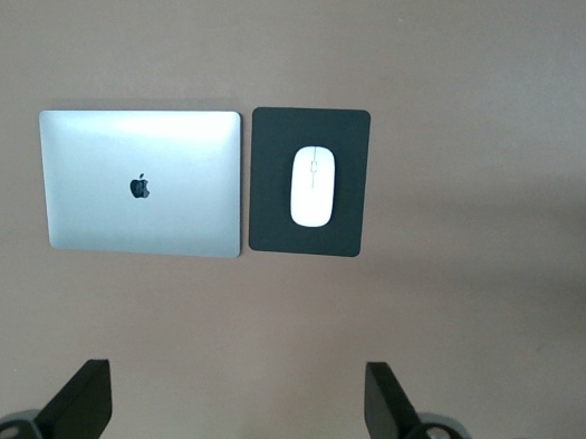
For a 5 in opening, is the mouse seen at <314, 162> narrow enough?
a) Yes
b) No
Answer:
a
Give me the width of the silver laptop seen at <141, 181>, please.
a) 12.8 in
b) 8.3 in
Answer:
b
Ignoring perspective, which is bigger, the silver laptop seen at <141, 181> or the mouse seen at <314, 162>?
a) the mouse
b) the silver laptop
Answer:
b
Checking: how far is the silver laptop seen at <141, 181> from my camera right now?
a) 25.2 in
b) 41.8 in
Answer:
a
